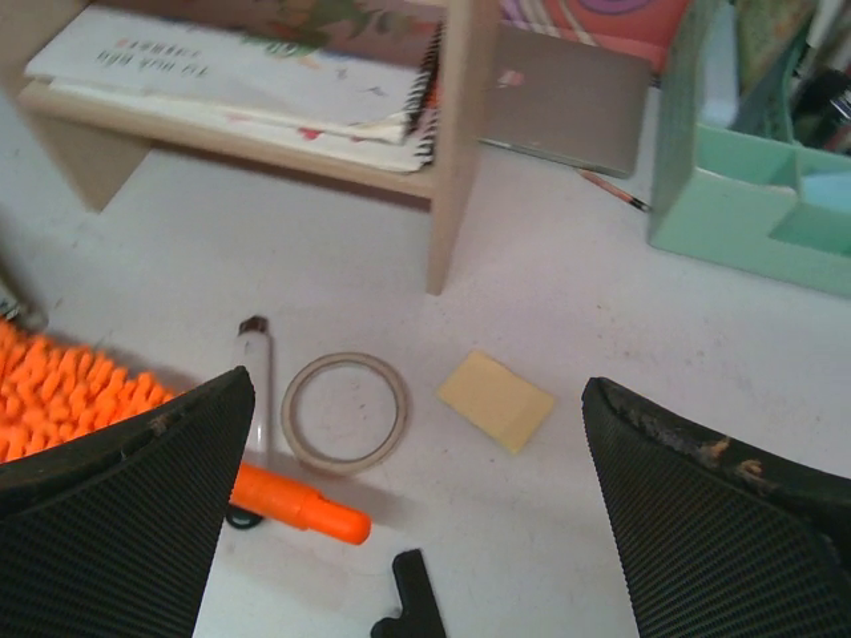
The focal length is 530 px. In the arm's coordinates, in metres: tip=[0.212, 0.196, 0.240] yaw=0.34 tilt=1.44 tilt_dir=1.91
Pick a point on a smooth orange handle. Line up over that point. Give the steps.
Smooth orange handle: at (263, 492)
Going straight down, the gripper lands at: (411, 539)
Gap right in the picture: about -0.085 m
Gap up in the picture: about 0.013 m
Picture right, in the arm's axes = (cos(yaw), sin(yaw)) = (cos(0.34), sin(0.34)) = (0.943, 0.333)
Picture up, in the arm's axes = (-sin(yaw), cos(yaw)) = (-0.333, 0.943)
Move = gap right * picture right + gap up * picture up = -0.085 * (0.943, 0.333) + 0.013 * (-0.333, 0.943) = (-0.084, -0.016) m
New position = tip + move = (0.212, 0.196) + (-0.084, -0.016) = (0.128, 0.180) m
Distance to move = sqrt((-0.084)^2 + (-0.016)^2) = 0.086 m
Lined up already (within 0.02 m)? 0.086 >= 0.02, so no
